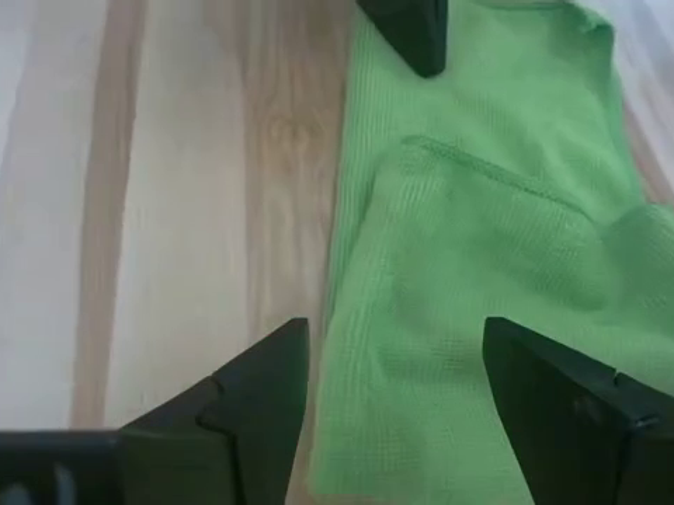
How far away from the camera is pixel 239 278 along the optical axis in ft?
0.549

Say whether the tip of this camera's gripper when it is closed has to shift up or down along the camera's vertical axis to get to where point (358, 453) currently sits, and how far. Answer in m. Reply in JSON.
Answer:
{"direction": "down", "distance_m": 0.045}

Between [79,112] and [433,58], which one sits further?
[433,58]

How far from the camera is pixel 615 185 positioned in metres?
0.212

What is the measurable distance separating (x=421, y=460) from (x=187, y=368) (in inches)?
3.27

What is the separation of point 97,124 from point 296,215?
0.087 metres

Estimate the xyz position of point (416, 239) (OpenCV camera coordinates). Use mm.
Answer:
(32, -5, 179)

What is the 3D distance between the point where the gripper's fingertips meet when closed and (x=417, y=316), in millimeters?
63

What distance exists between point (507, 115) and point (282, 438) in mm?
198

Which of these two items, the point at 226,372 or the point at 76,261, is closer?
the point at 226,372

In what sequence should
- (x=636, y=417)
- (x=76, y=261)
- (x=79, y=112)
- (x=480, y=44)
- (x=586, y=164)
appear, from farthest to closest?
(x=480, y=44) > (x=586, y=164) > (x=79, y=112) > (x=76, y=261) > (x=636, y=417)

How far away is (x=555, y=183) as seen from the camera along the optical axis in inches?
8.06

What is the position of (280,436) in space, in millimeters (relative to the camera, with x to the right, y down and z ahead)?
(-10, 32, 80)

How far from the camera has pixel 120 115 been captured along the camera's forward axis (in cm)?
18.7

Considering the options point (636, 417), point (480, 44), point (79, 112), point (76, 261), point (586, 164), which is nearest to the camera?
point (636, 417)

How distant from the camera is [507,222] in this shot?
0.189 m

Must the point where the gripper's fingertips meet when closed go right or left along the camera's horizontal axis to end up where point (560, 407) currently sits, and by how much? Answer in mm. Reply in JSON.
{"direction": "right", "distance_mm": 22}

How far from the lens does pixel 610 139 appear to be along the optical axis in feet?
0.756

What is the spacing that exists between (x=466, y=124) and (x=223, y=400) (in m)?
0.191

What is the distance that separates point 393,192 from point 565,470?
0.416 feet

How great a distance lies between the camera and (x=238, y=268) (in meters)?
0.169

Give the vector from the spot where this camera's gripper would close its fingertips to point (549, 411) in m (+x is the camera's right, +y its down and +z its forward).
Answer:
(0.022, 0.008, -0.032)

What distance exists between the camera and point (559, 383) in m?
0.073

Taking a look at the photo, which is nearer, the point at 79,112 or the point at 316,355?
the point at 316,355

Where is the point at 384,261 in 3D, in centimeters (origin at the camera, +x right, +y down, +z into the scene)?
(1.8, 0.3, 16.9)

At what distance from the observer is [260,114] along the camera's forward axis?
0.655 ft
